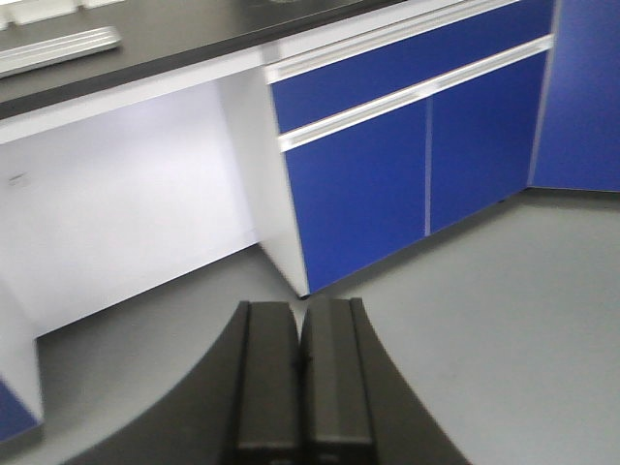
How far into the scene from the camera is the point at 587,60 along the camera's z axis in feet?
3.978

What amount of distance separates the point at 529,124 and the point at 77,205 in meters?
1.212

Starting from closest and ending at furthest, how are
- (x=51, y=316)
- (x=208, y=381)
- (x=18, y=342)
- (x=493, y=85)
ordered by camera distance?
(x=208, y=381) < (x=18, y=342) < (x=493, y=85) < (x=51, y=316)

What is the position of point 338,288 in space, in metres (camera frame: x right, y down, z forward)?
(0.104, 0.210, 1.319)

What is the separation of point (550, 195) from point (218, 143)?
3.369 feet

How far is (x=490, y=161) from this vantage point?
132.5 cm

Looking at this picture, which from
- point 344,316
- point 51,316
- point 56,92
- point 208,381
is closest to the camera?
point 208,381

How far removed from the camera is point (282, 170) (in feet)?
3.336

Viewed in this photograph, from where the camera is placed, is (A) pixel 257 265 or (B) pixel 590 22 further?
(A) pixel 257 265

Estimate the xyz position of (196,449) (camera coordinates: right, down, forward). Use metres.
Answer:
(-0.014, 0.032, 0.066)

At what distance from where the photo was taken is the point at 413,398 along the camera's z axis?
0.083 metres

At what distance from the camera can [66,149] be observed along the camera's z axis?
1111 mm

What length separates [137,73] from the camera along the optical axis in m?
0.762

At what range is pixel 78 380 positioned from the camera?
3.945 ft

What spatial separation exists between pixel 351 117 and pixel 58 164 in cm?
68.5

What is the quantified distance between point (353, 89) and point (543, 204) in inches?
32.20

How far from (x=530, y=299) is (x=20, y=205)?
1.244 meters

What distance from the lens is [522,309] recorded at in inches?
45.89

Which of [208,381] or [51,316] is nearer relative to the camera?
[208,381]

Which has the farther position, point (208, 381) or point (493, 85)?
point (493, 85)

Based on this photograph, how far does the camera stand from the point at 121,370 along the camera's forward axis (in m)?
1.207

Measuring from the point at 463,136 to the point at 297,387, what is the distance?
48.31 inches

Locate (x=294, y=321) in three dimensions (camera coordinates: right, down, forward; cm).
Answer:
(-0.2, 2.5, 11.1)
